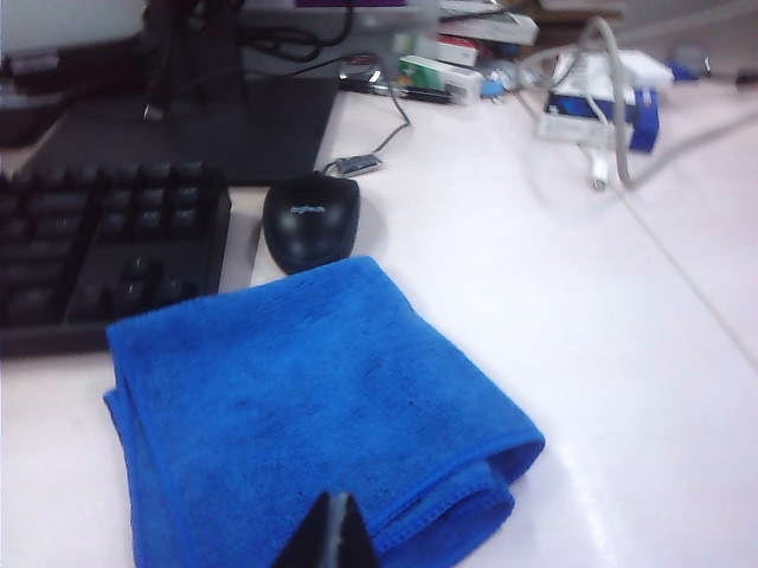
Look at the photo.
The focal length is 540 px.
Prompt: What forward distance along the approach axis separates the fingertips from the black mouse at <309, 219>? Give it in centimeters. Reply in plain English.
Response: The remaining forward travel before the fingers are even with the black mouse at <309, 219> is 23.0 cm.

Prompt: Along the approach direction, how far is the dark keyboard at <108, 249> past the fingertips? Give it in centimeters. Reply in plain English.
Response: Measured along the approach axis, the fingertips are short of the dark keyboard at <108, 249> by 20.4 cm.

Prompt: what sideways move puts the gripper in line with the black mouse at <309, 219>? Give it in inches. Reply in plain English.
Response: To line the gripper up with the black mouse at <309, 219>, it needs to move 1.6 in to the left.

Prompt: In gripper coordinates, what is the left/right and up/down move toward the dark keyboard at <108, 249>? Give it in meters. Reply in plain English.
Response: In the end effector's frame, pointing the fingers straight at the dark keyboard at <108, 249> calls for a shift of 0.147 m to the left and 0.047 m down.

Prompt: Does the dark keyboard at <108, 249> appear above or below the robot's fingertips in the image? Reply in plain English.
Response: The dark keyboard at <108, 249> appears above the robot's fingertips in the image.

